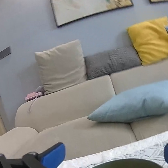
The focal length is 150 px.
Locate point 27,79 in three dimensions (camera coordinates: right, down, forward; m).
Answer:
(-0.604, -0.062, 1.610)

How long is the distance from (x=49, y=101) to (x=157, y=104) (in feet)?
3.221

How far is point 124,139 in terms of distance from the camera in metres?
0.604

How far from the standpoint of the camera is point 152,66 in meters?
1.257

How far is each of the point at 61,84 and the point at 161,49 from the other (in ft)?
3.148

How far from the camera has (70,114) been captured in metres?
1.290

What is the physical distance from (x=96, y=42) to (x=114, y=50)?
199 millimetres

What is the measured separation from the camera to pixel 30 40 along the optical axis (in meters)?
1.604

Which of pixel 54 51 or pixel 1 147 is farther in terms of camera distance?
pixel 54 51

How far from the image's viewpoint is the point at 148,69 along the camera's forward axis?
1.253 metres

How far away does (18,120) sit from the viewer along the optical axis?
4.601 feet

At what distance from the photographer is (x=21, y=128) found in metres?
1.277

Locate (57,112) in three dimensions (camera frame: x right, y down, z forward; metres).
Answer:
(-0.229, 0.235, 1.322)

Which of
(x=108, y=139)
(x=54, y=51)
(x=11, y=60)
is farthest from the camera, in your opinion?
(x=11, y=60)

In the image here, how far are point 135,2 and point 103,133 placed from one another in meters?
1.383

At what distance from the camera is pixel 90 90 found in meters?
1.316

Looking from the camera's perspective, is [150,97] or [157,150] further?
[150,97]

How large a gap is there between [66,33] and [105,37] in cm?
39.7

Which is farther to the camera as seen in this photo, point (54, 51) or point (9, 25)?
point (9, 25)

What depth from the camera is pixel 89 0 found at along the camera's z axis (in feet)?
4.861

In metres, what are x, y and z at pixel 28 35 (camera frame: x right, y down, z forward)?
(-0.627, -0.540, 1.610)

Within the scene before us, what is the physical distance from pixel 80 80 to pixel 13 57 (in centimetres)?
86.2

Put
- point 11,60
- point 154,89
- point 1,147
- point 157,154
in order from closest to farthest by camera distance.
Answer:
point 157,154 → point 154,89 → point 1,147 → point 11,60
